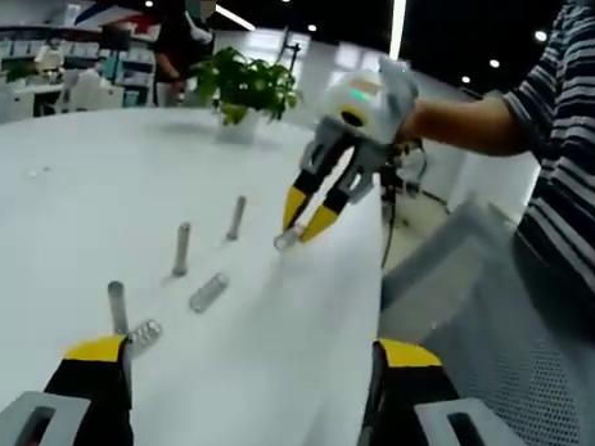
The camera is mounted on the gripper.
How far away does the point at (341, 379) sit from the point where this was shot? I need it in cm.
Depth: 20.4 cm.

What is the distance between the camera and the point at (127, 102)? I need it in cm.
That's 381.7 cm.

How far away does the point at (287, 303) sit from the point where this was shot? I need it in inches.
It's 10.7 in away.

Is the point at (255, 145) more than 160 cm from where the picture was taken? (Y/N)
N.

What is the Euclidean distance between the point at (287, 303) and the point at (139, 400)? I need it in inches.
Straight line: 6.8 in.

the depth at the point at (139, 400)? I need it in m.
0.130 m.

